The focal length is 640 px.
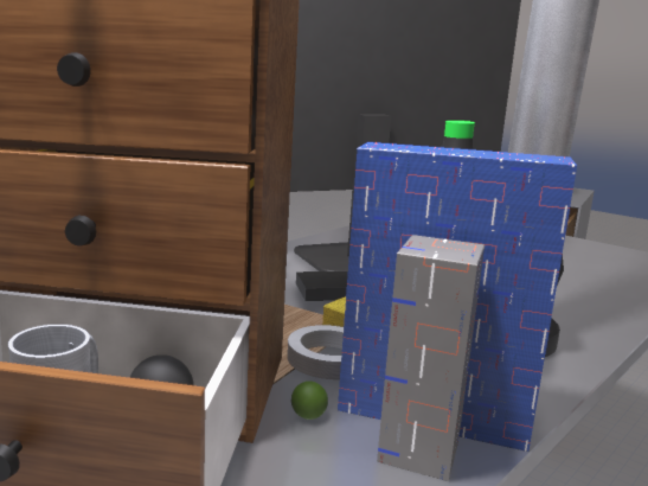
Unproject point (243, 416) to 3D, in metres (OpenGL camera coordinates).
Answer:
(-0.082, -0.175, -0.641)

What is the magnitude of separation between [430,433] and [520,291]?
158 millimetres

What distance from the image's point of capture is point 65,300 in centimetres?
65.3

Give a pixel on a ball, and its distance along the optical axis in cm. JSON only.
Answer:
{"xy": [309, 400], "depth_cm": 66.8}

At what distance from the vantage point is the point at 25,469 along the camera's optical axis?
47.5 cm

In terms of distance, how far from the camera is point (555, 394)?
0.790 metres

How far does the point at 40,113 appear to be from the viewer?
54.7 centimetres

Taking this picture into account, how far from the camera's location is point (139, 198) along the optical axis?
1.838ft

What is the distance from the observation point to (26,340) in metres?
0.564

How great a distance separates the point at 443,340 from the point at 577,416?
29.7cm

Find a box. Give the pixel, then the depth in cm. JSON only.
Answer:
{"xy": [511, 280], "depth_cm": 62.7}

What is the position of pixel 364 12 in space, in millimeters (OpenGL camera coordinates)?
(69, 404, -1126)

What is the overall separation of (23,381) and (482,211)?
0.426 metres

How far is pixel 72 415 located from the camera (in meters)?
0.458

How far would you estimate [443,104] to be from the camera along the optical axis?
4.088 feet

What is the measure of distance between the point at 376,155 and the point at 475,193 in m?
0.099
